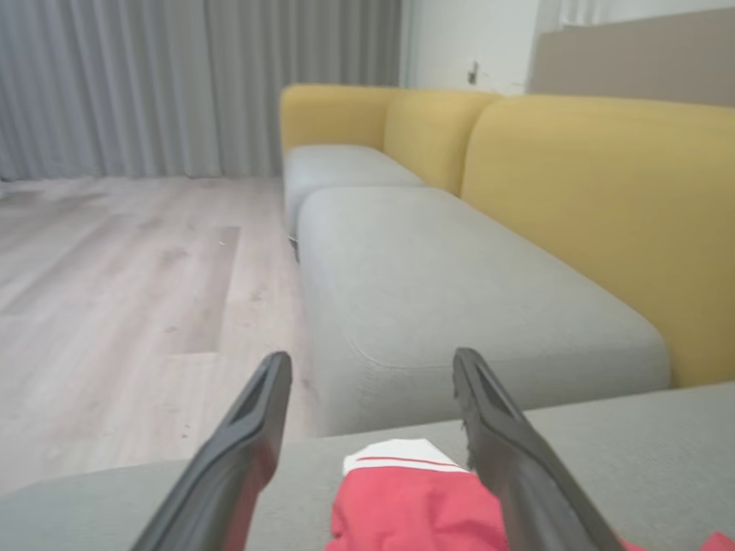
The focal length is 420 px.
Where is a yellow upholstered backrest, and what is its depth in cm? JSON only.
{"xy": [733, 212], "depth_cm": 62.5}
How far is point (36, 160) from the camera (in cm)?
311.1
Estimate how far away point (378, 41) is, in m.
3.214
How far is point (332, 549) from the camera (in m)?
0.298
